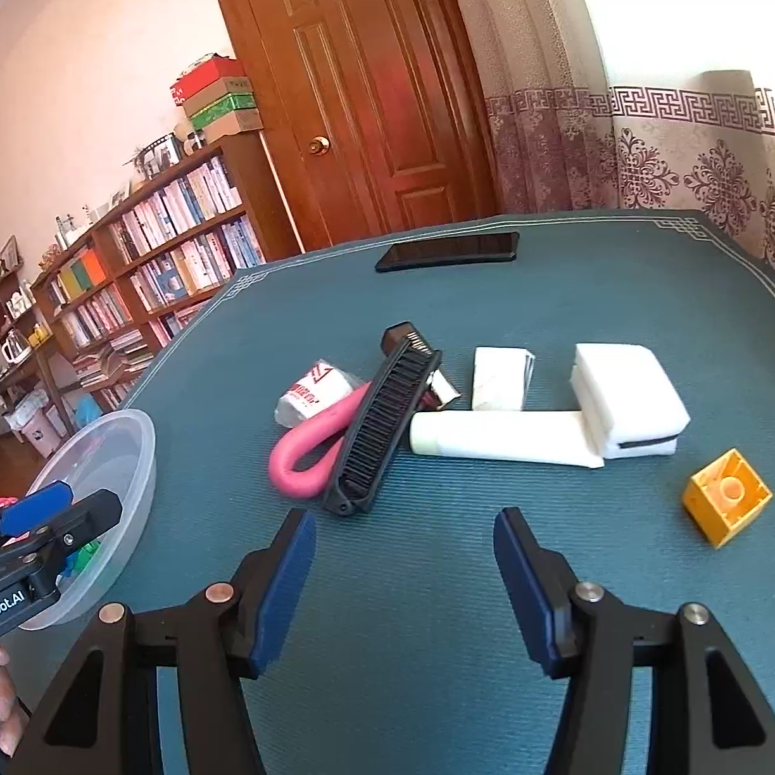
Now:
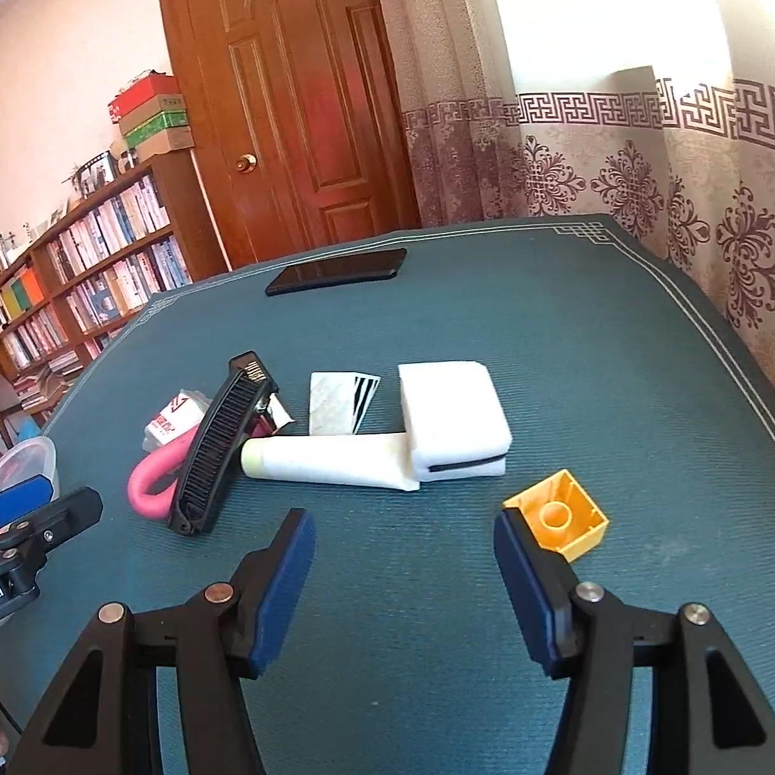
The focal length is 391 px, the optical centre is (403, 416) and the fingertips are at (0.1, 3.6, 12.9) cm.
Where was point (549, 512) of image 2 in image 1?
[727, 486]
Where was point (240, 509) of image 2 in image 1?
[404, 487]
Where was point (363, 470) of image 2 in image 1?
[546, 446]
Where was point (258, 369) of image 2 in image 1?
[419, 340]
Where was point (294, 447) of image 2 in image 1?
[470, 423]
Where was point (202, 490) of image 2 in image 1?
[366, 466]
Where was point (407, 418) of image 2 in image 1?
[589, 396]
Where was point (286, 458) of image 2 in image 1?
[461, 434]
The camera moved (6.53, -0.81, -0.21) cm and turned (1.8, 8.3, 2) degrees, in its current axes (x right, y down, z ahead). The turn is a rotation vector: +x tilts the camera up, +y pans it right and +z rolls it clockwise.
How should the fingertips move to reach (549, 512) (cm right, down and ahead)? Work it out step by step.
Match in image 1: (727, 486)
Lens distortion: too large to triangulate
Depth by eye ≈ 14.7 cm
Right of the camera ≈ 5.9 cm
Down from the camera ≈ 3.8 cm
Offset = (right, down, depth) − fingertips = (5.9, 3.8, 14.7) − (0.1, 3.6, 12.9) = (5.8, 0.2, 1.8) cm
Would the fingertips close on that exact spot? no
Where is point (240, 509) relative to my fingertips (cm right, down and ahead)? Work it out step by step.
Match in image 1: (404, 487)
Lens distortion: too large to triangulate
Depth by eye ≈ 20.5 cm
Right of the camera ≈ -9.3 cm
Down from the camera ≈ 5.3 cm
Offset = (right, down, depth) − fingertips = (-9.3, 5.3, 20.5) − (0.1, 3.6, 12.9) = (-9.4, 1.7, 7.6) cm
Would the fingertips close on that exact spot? no
